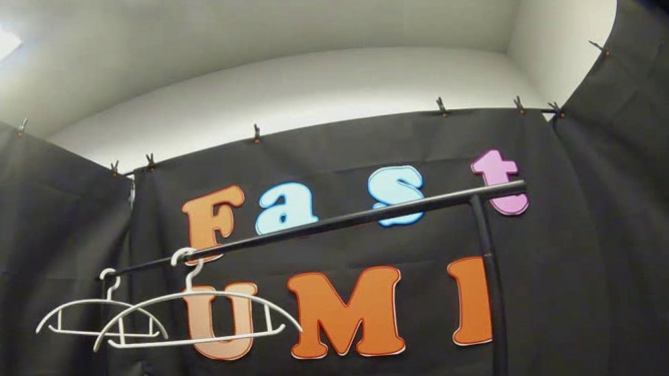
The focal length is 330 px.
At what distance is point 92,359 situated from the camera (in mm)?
840

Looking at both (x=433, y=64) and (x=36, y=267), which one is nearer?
(x=36, y=267)

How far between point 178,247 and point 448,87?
2.21 m

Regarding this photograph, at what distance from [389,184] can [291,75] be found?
182.8 centimetres

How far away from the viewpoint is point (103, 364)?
34.27 inches

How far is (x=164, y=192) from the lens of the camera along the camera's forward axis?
4.804 ft

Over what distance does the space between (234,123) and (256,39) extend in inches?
34.33

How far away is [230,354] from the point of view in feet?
3.19

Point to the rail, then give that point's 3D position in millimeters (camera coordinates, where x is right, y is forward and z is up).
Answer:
(326,221), at (-11, 452, -53)

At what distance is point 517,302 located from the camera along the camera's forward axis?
885mm

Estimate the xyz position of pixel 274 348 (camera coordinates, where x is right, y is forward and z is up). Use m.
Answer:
(-0.195, 0.957, -0.618)

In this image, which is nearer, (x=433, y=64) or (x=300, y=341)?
(x=300, y=341)

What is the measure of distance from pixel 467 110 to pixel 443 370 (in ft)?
3.90

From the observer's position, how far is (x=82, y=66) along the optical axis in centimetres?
190.4

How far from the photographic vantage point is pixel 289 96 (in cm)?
244.5

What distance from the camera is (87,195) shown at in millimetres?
1244

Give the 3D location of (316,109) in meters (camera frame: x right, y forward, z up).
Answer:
(-0.112, 2.334, 0.663)

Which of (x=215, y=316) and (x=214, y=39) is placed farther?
(x=214, y=39)
